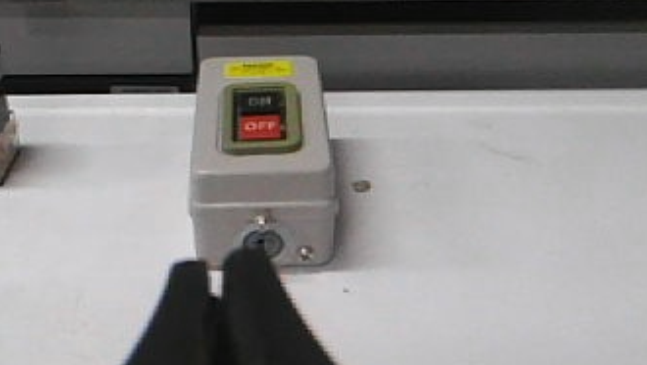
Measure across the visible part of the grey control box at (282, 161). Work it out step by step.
Actual size ≈ 5.6 cm
Endpoints: (191, 161), (332, 161)
Size in the image = 332 - 191 = 141 px
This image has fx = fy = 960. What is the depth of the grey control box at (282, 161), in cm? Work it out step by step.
Depth = focal length * actual size / size in the image = 960 * 5.6 / 141 = 38.1 cm
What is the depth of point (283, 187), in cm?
37.6
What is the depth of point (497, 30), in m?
0.514
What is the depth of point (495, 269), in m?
0.393
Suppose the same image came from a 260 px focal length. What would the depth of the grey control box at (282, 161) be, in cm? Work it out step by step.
Depth = focal length * actual size / size in the image = 260 * 5.6 / 141 = 10.3 cm
